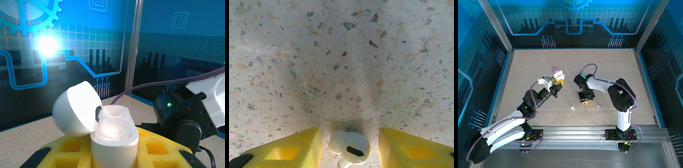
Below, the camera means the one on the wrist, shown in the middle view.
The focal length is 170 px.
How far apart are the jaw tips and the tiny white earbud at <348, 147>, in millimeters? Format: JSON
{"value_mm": 8}
